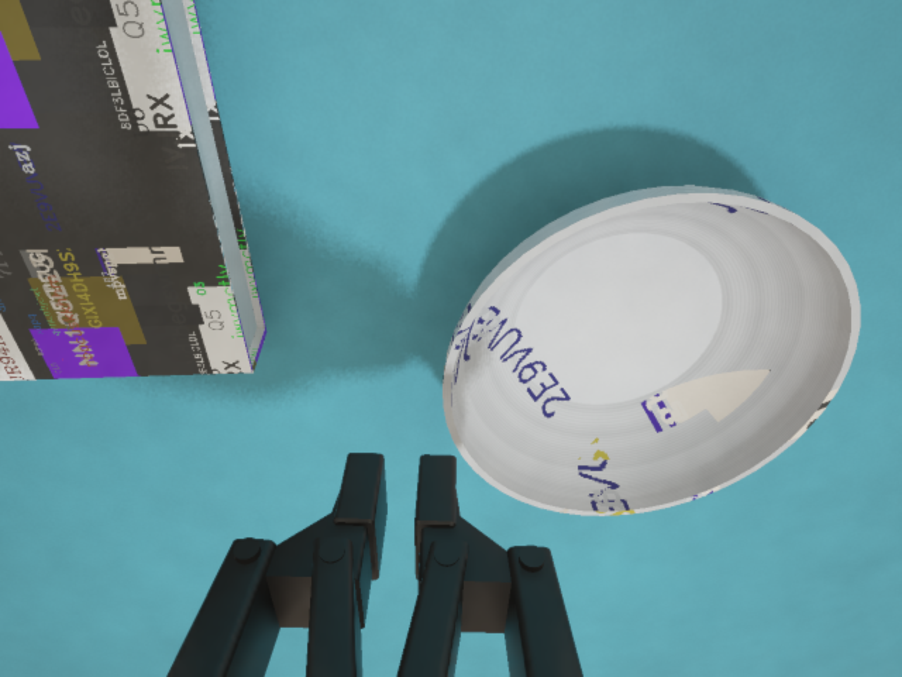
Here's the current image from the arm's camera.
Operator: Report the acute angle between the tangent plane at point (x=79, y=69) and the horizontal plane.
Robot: 0 deg
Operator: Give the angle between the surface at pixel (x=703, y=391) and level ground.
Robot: 38 deg
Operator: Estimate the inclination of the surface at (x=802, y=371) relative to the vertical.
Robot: 26 deg
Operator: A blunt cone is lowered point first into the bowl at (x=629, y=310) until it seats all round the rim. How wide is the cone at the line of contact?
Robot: 9 cm
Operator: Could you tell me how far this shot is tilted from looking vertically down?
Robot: 36 deg
